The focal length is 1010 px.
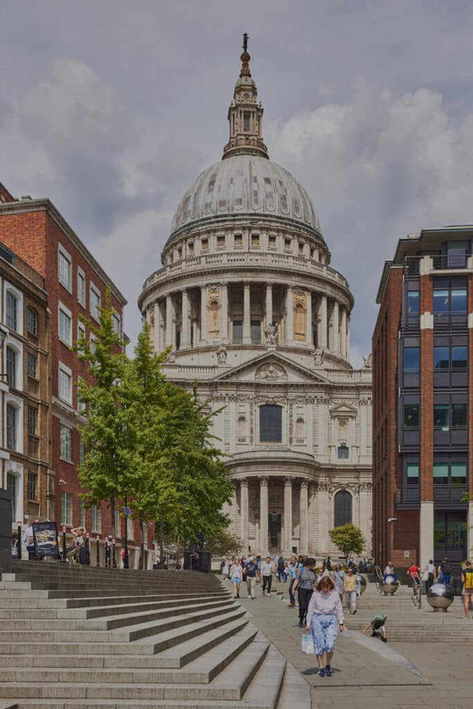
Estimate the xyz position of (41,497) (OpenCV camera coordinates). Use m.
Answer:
(-8.25, 6.06, 42.97)

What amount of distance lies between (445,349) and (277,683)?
47.7m

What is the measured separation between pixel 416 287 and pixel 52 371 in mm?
25665

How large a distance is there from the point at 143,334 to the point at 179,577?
12.3 m

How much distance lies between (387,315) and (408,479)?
40.8 feet

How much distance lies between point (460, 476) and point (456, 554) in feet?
15.2

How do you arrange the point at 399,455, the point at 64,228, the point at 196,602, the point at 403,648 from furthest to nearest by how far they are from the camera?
the point at 399,455 → the point at 64,228 → the point at 196,602 → the point at 403,648

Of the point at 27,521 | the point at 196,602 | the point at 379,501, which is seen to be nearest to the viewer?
the point at 196,602

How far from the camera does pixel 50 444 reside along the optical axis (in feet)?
147

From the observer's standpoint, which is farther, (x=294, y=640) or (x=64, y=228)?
(x=64, y=228)

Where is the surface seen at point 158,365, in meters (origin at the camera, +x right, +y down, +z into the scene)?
(-3.48, 0.51, 45.09)

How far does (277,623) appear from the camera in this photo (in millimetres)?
31719

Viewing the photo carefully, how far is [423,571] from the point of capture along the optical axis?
5491cm

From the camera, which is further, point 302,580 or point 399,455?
point 399,455

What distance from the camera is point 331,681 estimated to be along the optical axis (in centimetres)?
1711

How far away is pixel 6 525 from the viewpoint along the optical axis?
790 inches

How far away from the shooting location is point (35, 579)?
61.1 feet

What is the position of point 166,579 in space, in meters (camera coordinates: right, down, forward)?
(-2.36, 7.61, 34.22)

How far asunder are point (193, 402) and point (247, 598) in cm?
1379

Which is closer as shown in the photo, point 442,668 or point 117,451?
point 442,668

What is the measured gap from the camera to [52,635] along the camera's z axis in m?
14.6

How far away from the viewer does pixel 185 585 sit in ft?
117

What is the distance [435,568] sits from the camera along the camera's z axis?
5594cm
